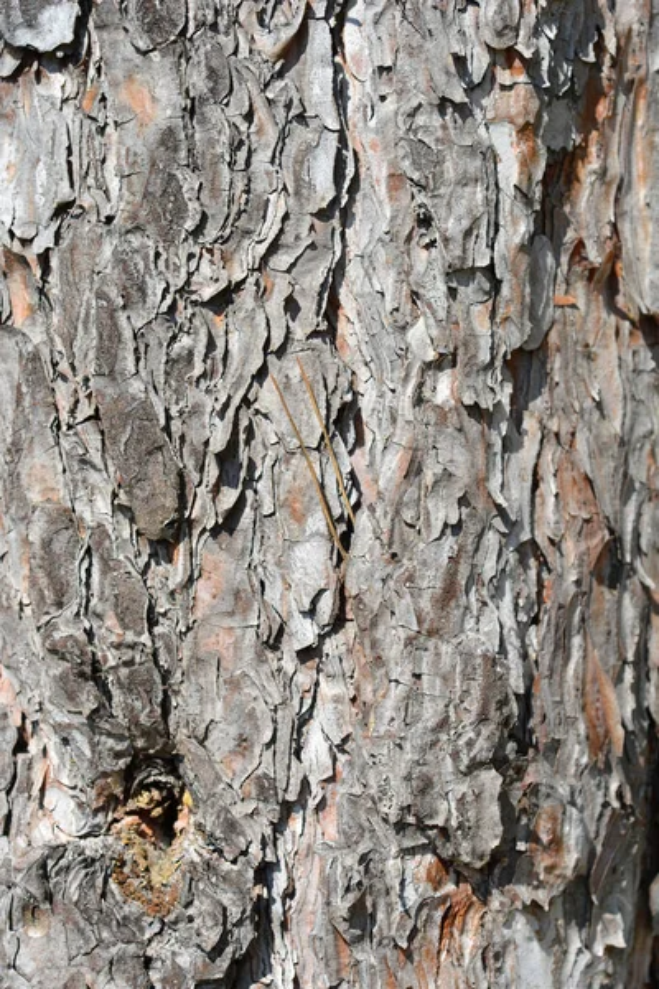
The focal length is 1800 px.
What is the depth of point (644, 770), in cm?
107.7
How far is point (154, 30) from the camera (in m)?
0.924
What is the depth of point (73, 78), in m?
0.945
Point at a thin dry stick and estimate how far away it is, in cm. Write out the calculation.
Pixel: (310, 470)
Edges: (272, 374), (345, 559)
Span in the image = sqrt((345 - 272)^2 + (559 - 374)^2) = 199 px
Real span ≈ 10.5 cm
Depth = focal length * real span / span in the image = 1800 * 10.5 / 199 = 95.0 cm
